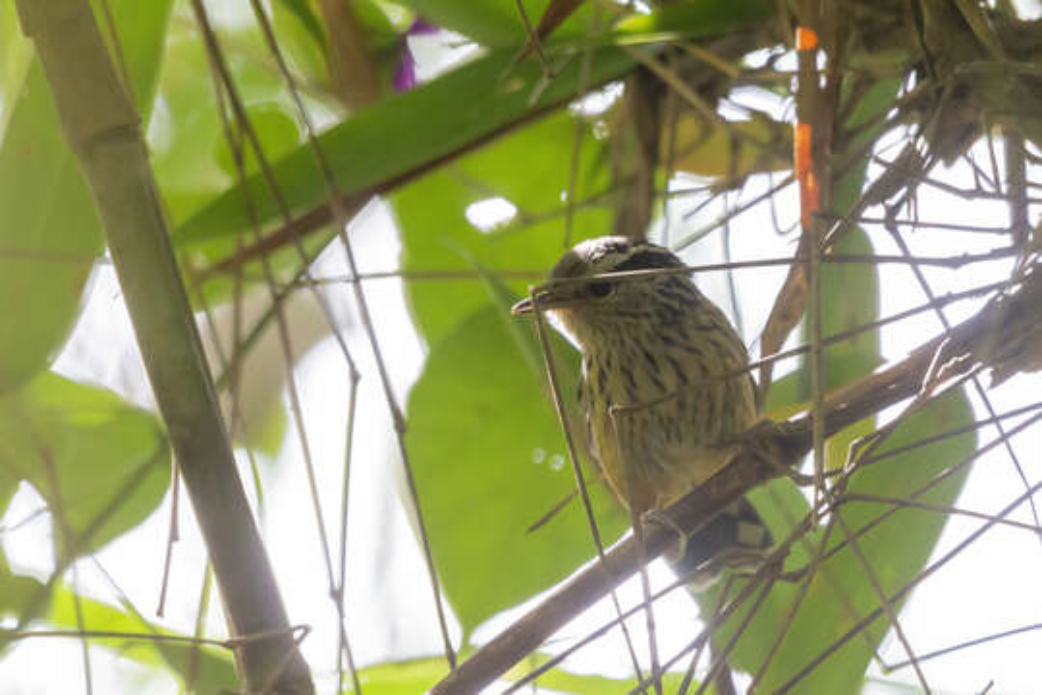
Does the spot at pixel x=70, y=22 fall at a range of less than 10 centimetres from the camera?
Nope
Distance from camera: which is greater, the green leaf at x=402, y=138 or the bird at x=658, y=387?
bird
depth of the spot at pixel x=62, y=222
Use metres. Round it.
0.32
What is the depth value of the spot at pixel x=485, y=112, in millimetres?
348
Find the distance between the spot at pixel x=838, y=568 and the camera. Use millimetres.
330
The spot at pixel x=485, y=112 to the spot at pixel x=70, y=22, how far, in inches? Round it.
4
